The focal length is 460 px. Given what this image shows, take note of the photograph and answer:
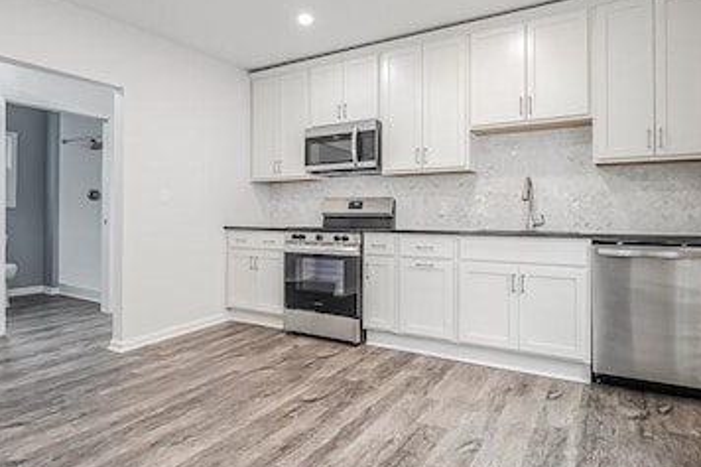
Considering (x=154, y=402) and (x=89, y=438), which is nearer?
(x=89, y=438)

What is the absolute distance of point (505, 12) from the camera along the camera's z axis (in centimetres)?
328

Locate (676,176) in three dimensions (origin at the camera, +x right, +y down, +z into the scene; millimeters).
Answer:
(2195, -391, 2993)

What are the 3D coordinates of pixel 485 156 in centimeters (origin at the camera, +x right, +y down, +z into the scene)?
(112, -64, 370)

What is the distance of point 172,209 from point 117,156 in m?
0.62

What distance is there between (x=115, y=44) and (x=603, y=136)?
3573 millimetres

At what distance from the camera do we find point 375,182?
426cm

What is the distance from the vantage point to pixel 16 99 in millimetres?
4241

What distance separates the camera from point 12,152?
5.55 metres

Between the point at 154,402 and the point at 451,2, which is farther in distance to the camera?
the point at 451,2

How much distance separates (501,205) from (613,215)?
799 mm

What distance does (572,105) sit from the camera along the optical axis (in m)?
3.07

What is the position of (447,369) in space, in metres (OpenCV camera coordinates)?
(0.68, 0.92, 3.14)

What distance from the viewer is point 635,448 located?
2.03 m

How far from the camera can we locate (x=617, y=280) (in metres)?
2.70

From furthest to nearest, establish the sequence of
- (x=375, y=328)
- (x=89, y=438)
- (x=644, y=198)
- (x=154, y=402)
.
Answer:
(x=375, y=328)
(x=644, y=198)
(x=154, y=402)
(x=89, y=438)

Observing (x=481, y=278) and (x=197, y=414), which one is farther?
(x=481, y=278)

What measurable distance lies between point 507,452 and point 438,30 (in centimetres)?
302

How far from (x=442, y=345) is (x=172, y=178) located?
262 centimetres

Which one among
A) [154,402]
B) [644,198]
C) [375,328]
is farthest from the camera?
[375,328]

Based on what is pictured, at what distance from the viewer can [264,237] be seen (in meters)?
4.21

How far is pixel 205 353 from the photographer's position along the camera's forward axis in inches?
137

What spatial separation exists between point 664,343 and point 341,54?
10.8 feet
